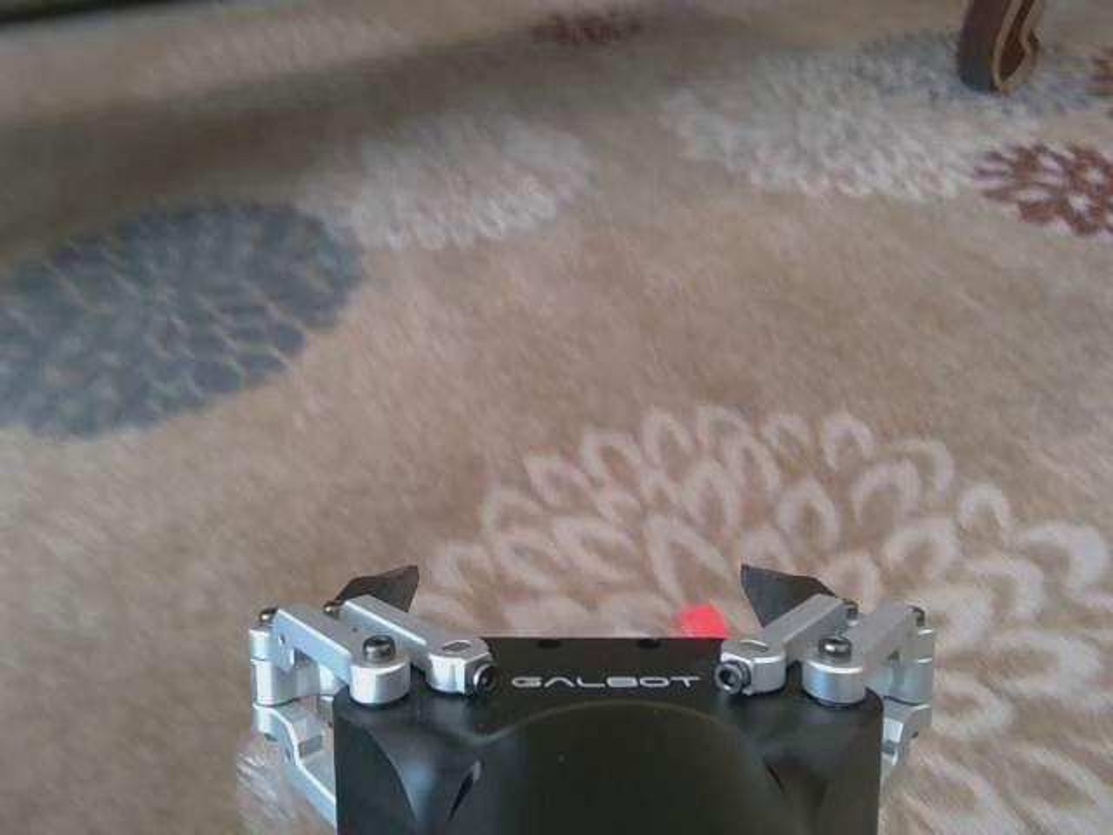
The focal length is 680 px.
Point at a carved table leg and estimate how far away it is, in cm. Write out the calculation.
Position in the image: (999, 44)
Edge pixels: (959, 46), (1039, 46)
Size in pixels = 1039 - 959 = 80 px
Real size ~ 9.7 cm
Distance from the camera = focal length * real size / size in pixels = 680 * 9.7 / 80 = 82.4 cm
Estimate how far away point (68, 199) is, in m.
0.81
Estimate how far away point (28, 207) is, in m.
0.79
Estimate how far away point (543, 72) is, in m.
1.02
